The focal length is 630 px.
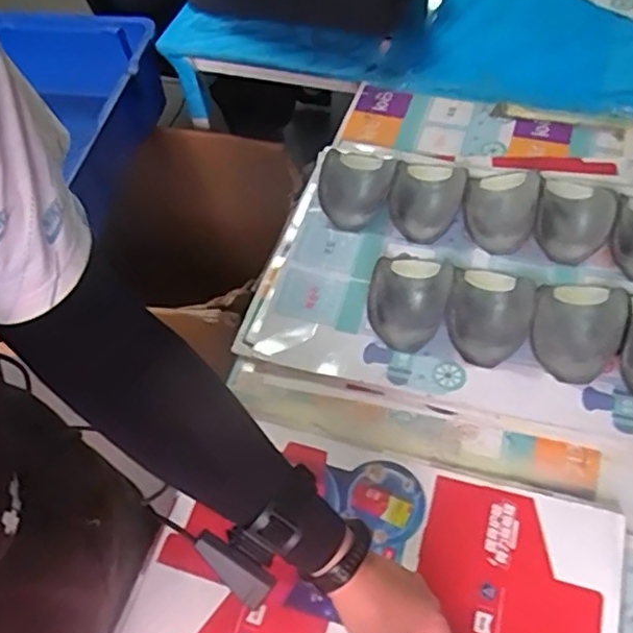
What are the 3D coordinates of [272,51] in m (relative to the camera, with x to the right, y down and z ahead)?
(-0.086, -0.521, 1.243)

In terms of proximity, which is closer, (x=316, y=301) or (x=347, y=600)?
(x=347, y=600)

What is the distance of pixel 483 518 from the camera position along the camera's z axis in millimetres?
673

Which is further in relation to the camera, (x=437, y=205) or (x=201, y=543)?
(x=437, y=205)

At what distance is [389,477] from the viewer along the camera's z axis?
0.71 metres

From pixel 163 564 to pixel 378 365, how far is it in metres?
0.34

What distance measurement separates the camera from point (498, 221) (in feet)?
2.93

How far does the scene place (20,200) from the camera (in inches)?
13.29

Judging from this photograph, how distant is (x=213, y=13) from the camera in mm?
1289

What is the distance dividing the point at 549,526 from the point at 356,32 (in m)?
0.93

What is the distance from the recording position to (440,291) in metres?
0.83

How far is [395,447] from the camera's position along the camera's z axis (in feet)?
2.40

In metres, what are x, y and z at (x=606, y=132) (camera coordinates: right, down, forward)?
(0.456, -0.289, 0.998)

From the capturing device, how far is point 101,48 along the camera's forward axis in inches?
51.98

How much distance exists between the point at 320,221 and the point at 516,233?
278 millimetres

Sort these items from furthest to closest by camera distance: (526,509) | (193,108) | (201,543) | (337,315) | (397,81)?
(193,108), (397,81), (337,315), (526,509), (201,543)

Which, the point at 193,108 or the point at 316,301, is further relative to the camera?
the point at 193,108

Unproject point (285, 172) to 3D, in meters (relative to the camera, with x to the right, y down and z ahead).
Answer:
(-0.065, -0.297, 1.304)

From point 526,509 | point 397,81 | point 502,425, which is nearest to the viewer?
point 526,509

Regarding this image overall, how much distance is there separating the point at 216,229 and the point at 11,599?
3.651 ft

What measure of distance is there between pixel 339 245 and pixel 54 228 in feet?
1.90

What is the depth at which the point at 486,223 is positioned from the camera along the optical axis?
90.0 centimetres

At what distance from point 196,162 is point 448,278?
0.81 m
